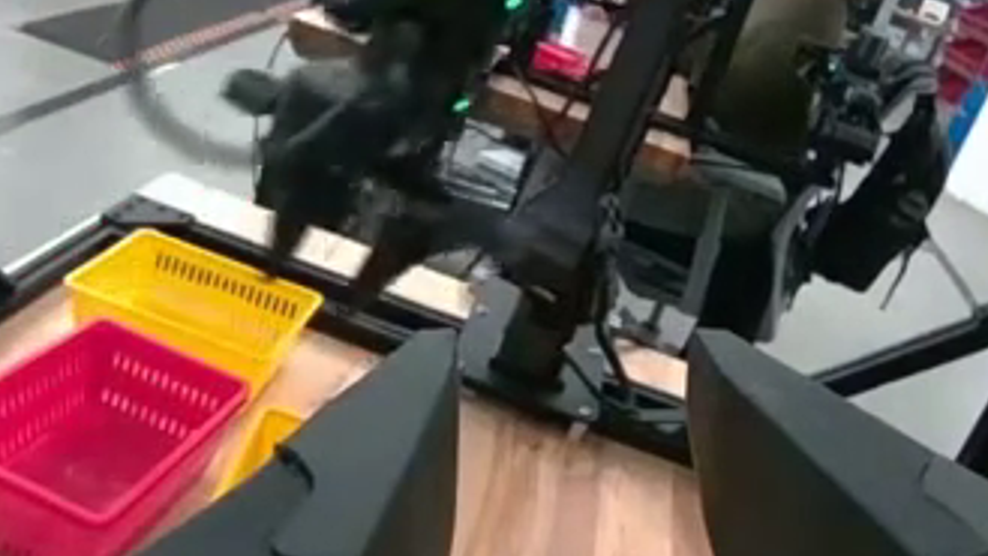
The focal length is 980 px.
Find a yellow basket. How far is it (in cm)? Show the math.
Location: (163, 287)
Opposite edges: (93, 262), (289, 346)
Size in pixels = sqrt((289 - 93)**2 + (346 - 262)**2) = 213 px
Physical size ~ 15.5 cm
Depth = focal length * physical size / size in pixels = 980 * 15.5 / 213 = 71.3 cm
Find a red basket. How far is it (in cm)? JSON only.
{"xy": [67, 452], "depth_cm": 58.3}
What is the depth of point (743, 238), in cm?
187.7
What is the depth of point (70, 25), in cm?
406.1
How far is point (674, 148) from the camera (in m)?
1.624
